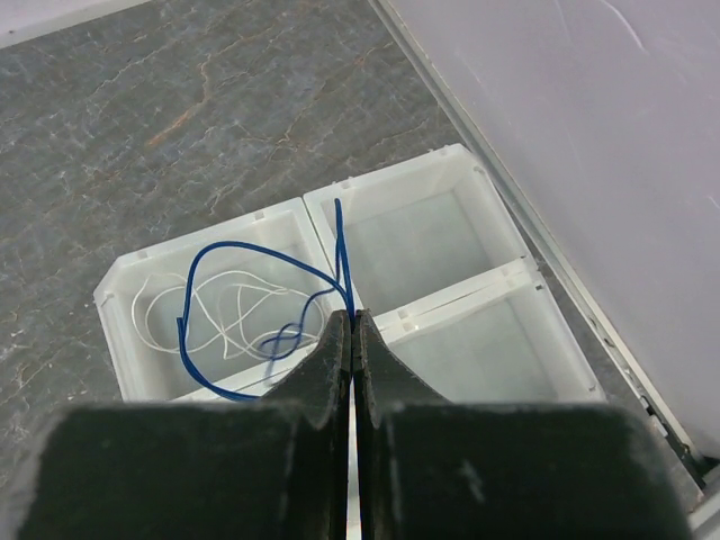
> Give the 3D distance separating the white tray @ (326, 208) and the spot at (593, 331).
~0.281 m.
> If you stretched a string from the spot at (482, 182) straight to the spot at (442, 185), how long would it be?
~0.036 m.
> In three-dimensional space, how far apart are the spot at (123, 125) and the spot at (185, 178)?
~0.086 m.
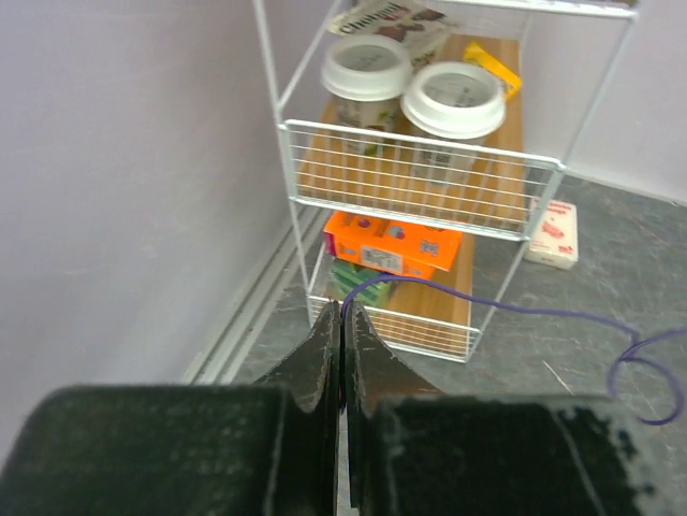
> Give the 3D distance separating the spot at (584, 255) and the spot at (592, 345).
~0.149 m.
> If you stretched a string from the spot at (555, 313) straight to the spot at (627, 352), how long would it be?
~0.095 m.
> In three-dimensional space, how far apart are the spot at (552, 62) and the spot at (237, 375)?
~0.640 m.
